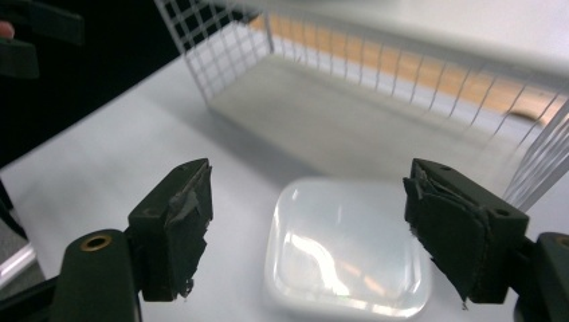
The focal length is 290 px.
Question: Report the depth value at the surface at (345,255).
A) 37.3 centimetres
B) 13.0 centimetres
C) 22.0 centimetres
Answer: C

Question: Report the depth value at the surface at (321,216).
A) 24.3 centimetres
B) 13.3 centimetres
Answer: A

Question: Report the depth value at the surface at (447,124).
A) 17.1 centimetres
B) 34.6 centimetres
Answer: B

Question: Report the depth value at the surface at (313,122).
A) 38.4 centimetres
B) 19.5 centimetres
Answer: A

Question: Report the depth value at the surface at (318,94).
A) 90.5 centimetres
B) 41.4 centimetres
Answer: B

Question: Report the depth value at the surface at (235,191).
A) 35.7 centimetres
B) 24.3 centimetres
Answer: A

